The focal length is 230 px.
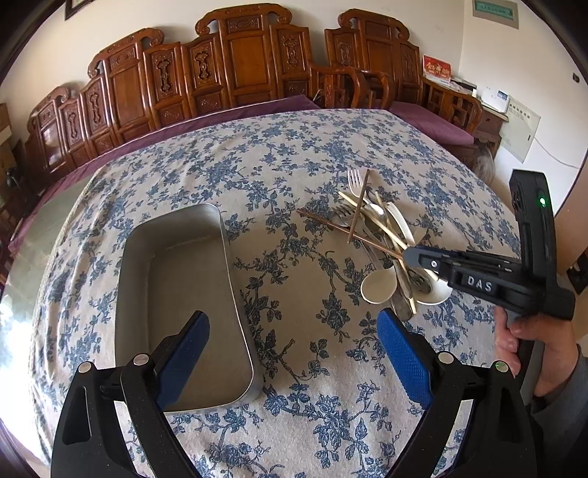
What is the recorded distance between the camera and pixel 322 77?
876 mm

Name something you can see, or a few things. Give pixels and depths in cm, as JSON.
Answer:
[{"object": "metal tray", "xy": [194, 275], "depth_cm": 24.5}, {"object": "floral cloth", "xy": [206, 162], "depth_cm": 41.1}, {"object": "bench", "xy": [252, 61], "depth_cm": 88.3}, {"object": "metal fork", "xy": [355, 180], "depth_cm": 35.0}]

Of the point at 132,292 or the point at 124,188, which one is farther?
the point at 124,188

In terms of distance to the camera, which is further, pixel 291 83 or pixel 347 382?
pixel 291 83

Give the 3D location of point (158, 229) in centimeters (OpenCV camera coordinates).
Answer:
(-16.6, -2.5, 24.2)

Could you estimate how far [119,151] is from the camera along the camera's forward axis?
2.762ft

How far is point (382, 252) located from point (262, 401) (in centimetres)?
21.0

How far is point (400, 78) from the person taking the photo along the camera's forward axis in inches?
41.13

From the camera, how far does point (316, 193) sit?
33.0 centimetres

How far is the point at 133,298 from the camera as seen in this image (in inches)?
7.59

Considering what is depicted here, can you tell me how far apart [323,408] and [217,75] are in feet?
4.464

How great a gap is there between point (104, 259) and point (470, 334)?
1.676 ft

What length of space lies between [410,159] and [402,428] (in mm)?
471

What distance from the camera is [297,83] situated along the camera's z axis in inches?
39.95

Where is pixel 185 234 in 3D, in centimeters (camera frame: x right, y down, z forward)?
(-13.8, -2.0, 26.4)

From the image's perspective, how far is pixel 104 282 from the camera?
0.238 meters

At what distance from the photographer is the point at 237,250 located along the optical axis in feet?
0.877

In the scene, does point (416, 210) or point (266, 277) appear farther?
point (416, 210)
